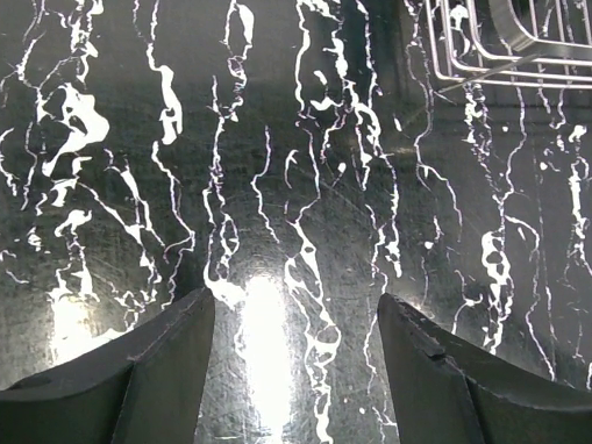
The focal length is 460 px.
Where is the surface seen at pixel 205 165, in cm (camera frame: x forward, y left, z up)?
(30.4, 6.0, 3.7)

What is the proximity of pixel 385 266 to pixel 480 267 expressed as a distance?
8.5 centimetres

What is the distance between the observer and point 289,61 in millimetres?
331

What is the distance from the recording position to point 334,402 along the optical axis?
1.018ft

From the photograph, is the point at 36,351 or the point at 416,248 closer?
the point at 36,351

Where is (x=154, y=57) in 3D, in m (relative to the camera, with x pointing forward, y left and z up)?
(0.303, 0.093, 0.108)

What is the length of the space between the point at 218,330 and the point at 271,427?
0.245ft

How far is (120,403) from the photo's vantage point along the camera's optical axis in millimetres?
73

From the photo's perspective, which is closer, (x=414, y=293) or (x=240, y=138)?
(x=240, y=138)

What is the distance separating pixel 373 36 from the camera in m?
0.354

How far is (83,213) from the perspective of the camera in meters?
0.279

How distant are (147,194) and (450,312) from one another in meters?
0.238

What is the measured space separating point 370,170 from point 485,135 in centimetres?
11.2

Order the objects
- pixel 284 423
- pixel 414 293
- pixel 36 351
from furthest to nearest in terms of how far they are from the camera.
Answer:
pixel 414 293
pixel 284 423
pixel 36 351

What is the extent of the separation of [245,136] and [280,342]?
142 millimetres

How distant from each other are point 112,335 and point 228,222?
0.101 m

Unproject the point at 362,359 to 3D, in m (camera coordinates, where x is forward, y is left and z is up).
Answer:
(0.320, -0.048, -0.099)

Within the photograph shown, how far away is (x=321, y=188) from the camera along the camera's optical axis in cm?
32.6

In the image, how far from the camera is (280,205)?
0.316 m

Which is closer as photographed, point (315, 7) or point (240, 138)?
point (240, 138)

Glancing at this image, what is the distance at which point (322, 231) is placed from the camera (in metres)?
0.323

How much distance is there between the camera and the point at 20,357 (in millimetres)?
259

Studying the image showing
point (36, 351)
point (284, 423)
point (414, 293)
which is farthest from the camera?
point (414, 293)
